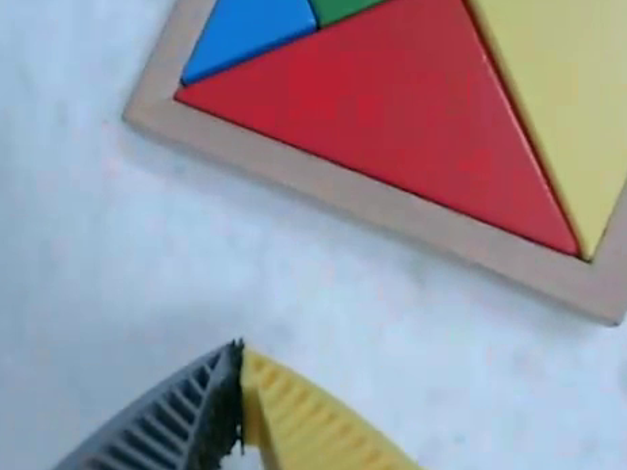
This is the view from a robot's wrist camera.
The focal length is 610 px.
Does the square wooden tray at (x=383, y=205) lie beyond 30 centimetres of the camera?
no
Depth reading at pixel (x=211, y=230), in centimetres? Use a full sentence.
The picture puts pixel (x=211, y=230) at a depth of 14.8 centimetres.
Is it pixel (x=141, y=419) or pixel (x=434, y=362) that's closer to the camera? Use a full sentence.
Of pixel (x=141, y=419) and pixel (x=434, y=362), the camera is closer to pixel (x=141, y=419).
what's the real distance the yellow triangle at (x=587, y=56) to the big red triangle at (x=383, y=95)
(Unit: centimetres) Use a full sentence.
The real-world distance between the yellow triangle at (x=587, y=56) and the big red triangle at (x=383, y=95) is approximately 4.7 centimetres.
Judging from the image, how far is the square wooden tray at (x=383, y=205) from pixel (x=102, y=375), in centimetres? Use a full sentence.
Measured point to point, the square wooden tray at (x=383, y=205) and pixel (x=102, y=375) are 7.9 centimetres apart.
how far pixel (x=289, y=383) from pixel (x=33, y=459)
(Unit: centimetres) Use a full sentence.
The distance from pixel (x=289, y=383) to pixel (x=33, y=459) is 7.2 centimetres.
